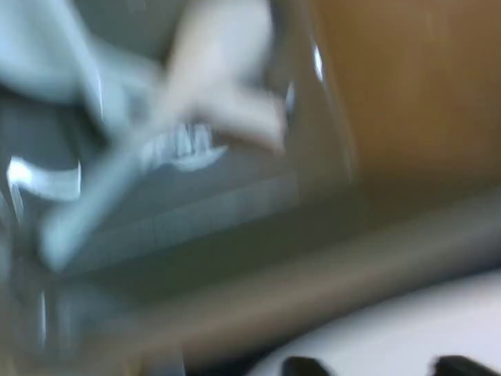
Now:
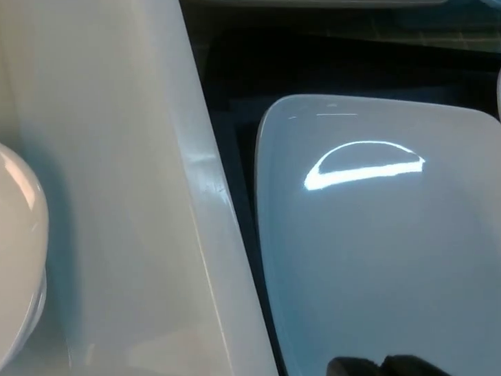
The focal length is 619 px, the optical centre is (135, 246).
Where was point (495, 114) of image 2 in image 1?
out of view
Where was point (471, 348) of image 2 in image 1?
out of view
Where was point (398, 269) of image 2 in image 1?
out of view
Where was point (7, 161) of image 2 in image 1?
out of view
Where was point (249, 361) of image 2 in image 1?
out of view
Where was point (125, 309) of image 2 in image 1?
out of view
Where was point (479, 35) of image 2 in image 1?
out of view
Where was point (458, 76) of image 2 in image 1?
out of view
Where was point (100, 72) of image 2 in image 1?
out of view
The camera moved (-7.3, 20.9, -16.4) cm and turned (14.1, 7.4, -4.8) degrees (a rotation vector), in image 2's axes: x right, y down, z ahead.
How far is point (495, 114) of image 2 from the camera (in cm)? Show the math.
Same point in image 1: out of view, so can't triangulate
Depth: about 51.5 cm
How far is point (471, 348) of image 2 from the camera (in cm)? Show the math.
Same point in image 1: out of view, so can't triangulate
Depth: about 44.3 cm
